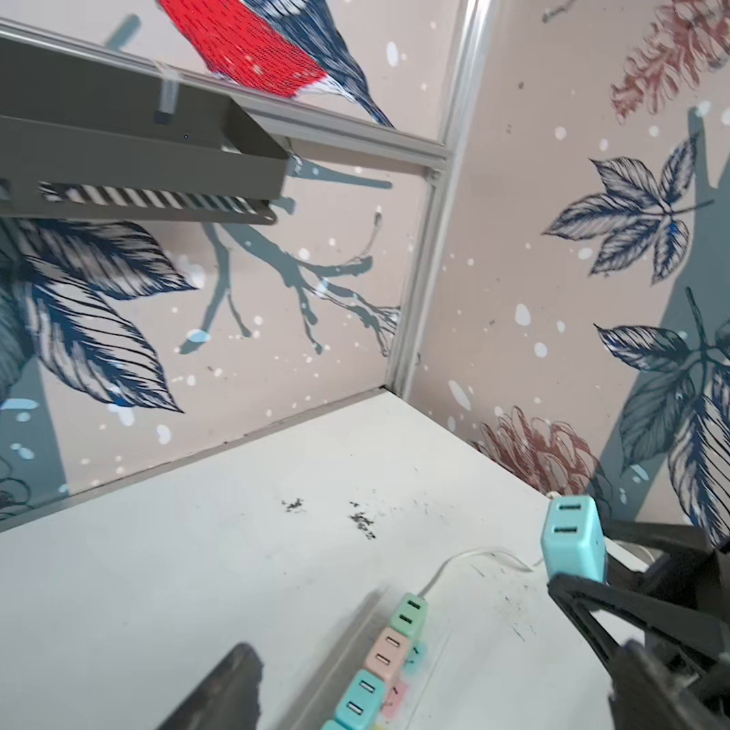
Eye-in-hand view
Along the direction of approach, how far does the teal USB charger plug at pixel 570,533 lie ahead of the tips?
12.4 cm
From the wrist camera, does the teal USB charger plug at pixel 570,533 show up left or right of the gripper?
right
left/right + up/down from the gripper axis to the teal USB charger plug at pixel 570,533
7.4 cm to the right; 7.9 cm down
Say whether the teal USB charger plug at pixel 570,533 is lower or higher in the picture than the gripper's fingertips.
higher
